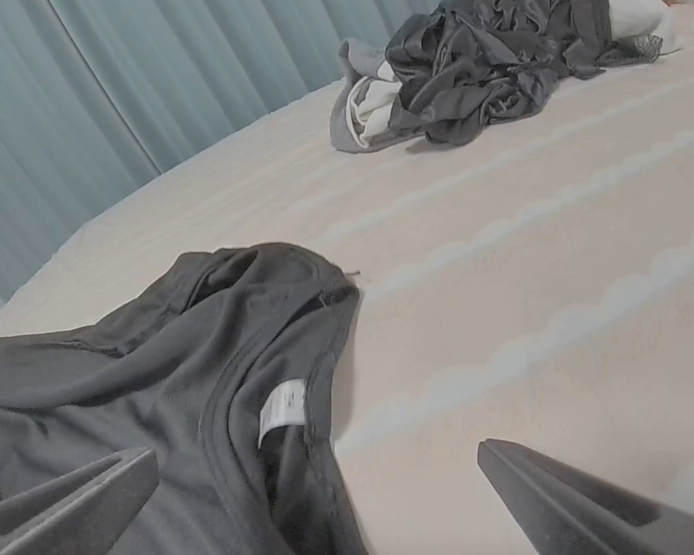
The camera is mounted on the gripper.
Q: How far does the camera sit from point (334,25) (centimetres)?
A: 123.6 cm
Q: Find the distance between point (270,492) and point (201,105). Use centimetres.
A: 159.9 cm
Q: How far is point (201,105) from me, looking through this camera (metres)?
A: 1.343 m
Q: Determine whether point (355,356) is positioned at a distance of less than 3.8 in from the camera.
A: No
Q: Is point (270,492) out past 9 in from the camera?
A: No
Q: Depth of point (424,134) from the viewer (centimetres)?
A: 32.4 cm
